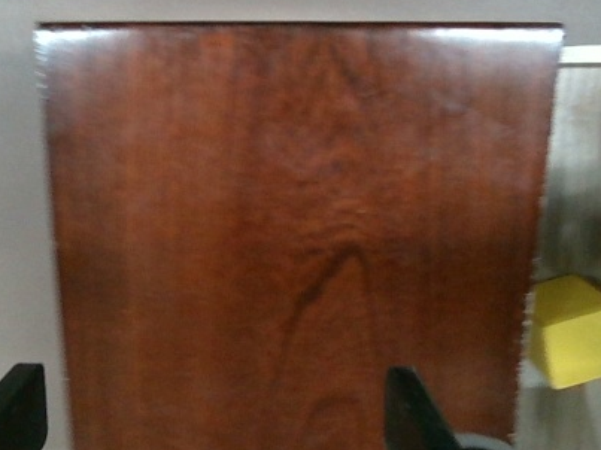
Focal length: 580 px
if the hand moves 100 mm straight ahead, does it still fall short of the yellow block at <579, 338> Yes.
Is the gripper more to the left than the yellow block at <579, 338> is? Yes.
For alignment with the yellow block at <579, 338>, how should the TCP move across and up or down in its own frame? 216 mm right and 56 mm down.
